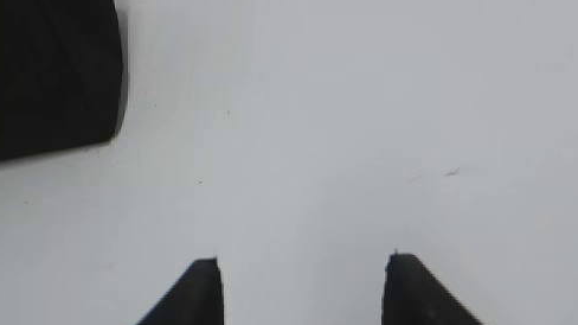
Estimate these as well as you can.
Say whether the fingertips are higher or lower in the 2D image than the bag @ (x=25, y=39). lower
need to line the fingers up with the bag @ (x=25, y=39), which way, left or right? left
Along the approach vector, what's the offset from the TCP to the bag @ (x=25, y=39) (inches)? 10.6 inches
